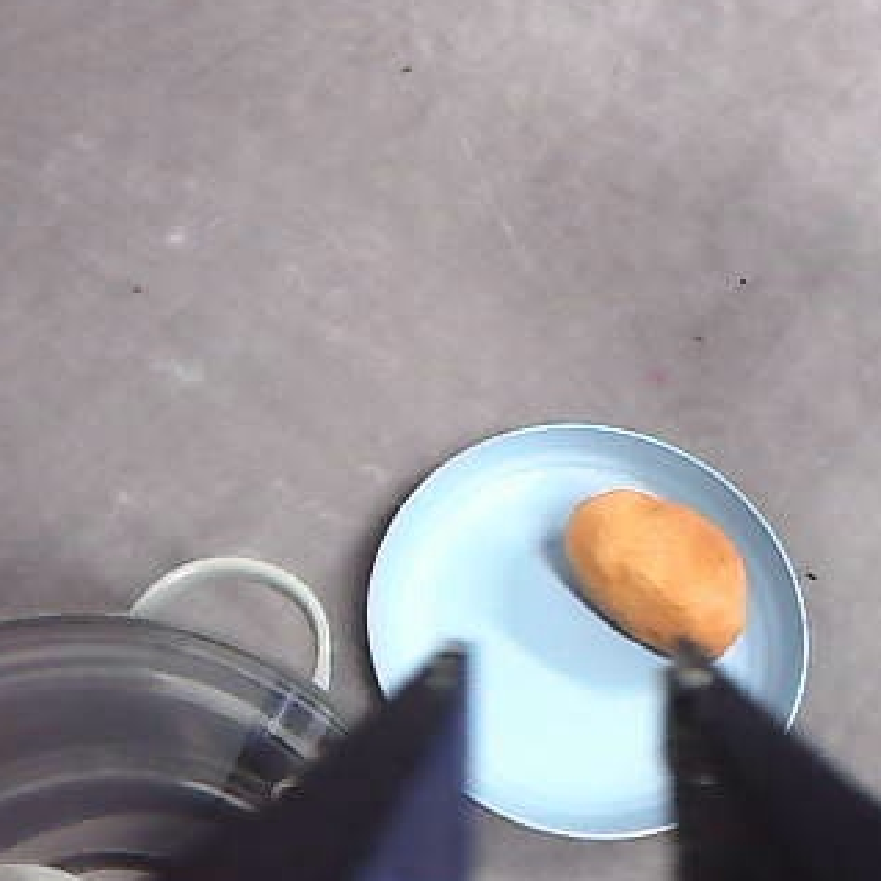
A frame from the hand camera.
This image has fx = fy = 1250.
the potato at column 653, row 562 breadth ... 60 millimeters.
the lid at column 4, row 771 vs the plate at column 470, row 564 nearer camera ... The lid.
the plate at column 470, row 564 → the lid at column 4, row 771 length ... 226 millimeters.
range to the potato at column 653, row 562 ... 541 millimeters.
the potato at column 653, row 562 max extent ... 88 millimeters.
